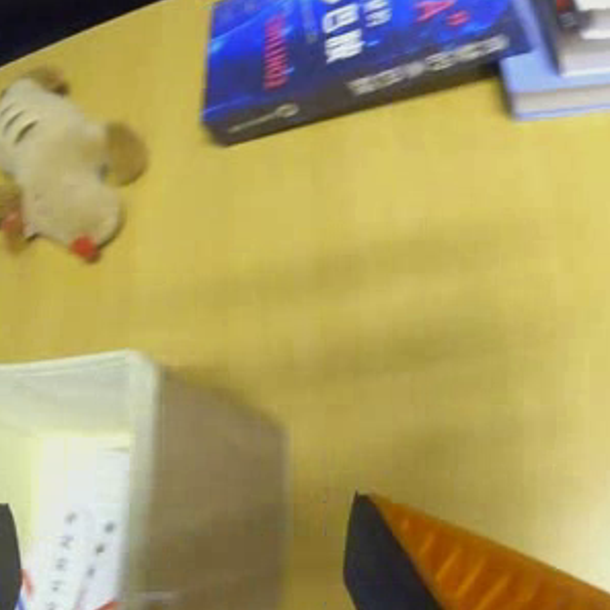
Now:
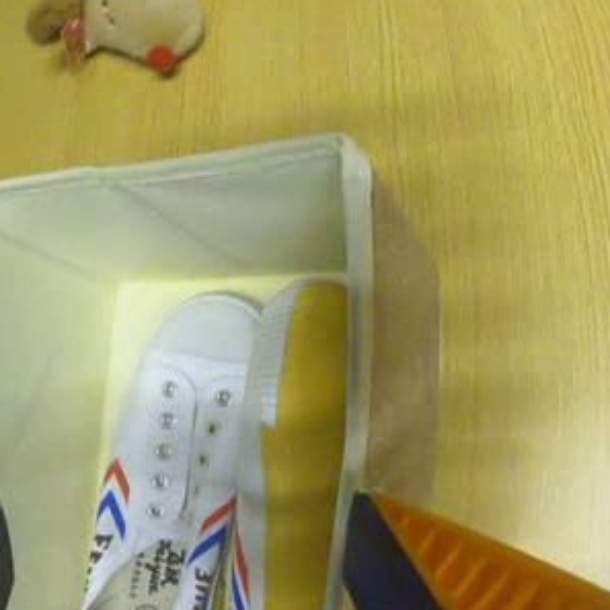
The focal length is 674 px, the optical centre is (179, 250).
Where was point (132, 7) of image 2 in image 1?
[60, 201]
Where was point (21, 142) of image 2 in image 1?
out of view
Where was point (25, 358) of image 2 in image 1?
out of view
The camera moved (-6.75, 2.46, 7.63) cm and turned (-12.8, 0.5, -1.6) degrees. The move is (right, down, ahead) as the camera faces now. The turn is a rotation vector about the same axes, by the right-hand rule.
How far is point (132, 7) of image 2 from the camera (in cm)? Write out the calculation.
Match in image 1: (60, 201)
Lens distortion: too large to triangulate
Depth ~ 44.2 cm
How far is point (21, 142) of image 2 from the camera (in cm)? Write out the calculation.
Match in image 1: out of view, so can't triangulate
Depth ~ 53.1 cm
